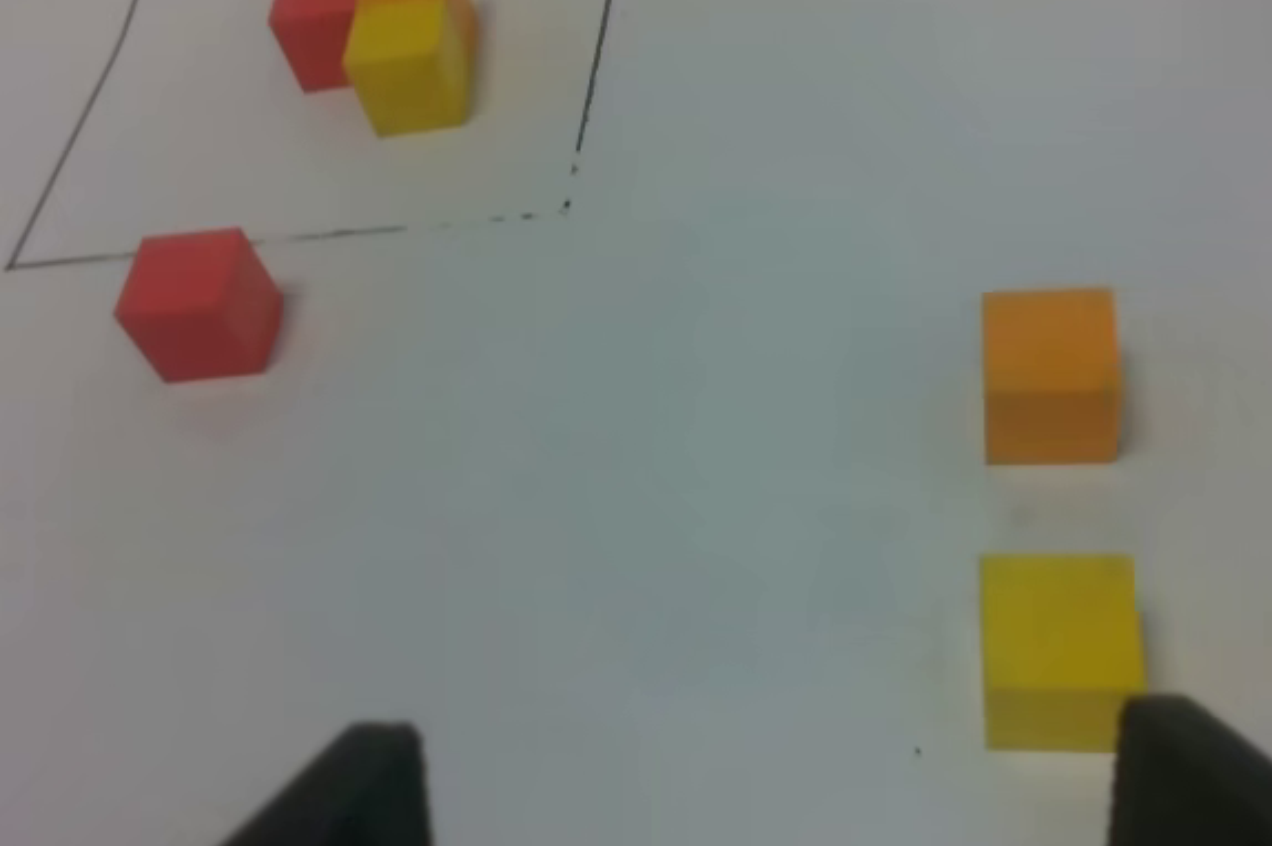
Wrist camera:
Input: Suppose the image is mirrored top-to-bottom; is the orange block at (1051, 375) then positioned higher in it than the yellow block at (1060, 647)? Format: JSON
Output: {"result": "no"}
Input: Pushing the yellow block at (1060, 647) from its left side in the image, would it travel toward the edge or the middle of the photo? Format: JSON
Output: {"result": "the edge"}
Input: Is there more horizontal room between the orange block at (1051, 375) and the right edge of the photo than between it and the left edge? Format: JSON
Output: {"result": "no"}
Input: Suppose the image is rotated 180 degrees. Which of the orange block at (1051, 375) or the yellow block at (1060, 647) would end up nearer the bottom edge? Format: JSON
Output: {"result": "the orange block"}
